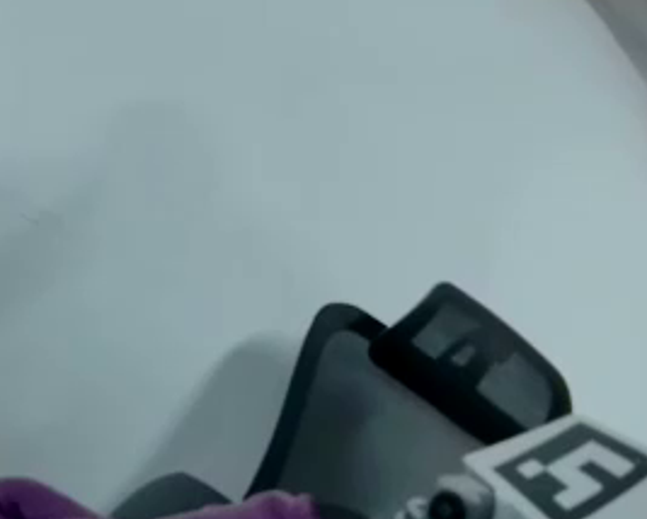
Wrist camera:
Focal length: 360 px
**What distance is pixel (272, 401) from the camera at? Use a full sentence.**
Pixel (272, 401) sits 67.2 cm from the camera.

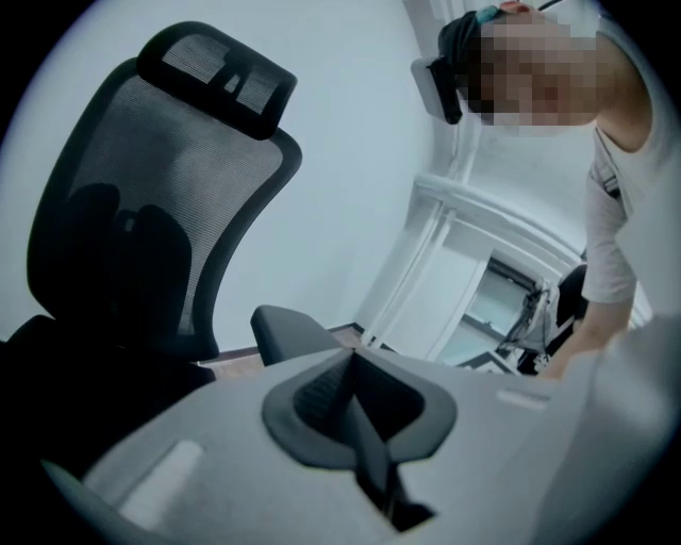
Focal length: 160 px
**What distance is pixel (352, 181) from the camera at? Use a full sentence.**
Pixel (352, 181) sits 96.4 cm from the camera.

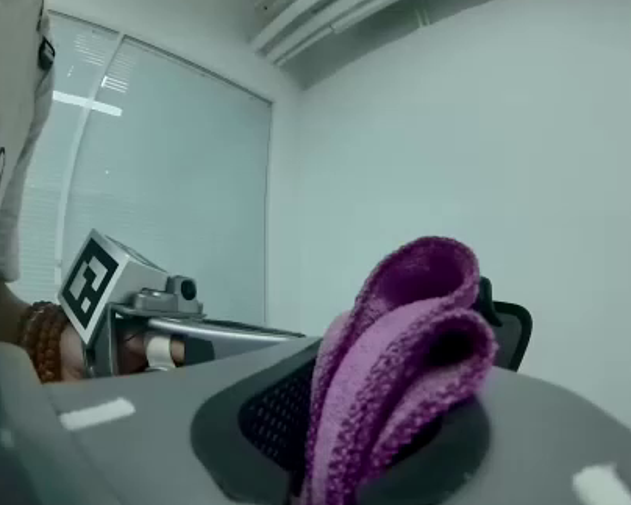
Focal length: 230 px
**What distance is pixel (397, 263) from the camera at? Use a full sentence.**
Pixel (397, 263) sits 7.8 cm from the camera.

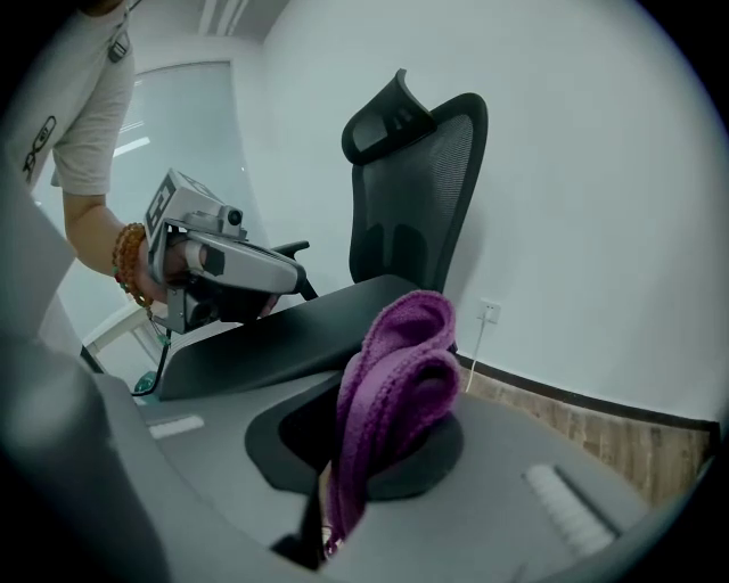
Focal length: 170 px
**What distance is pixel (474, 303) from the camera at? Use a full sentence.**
Pixel (474, 303) sits 63.1 cm from the camera.

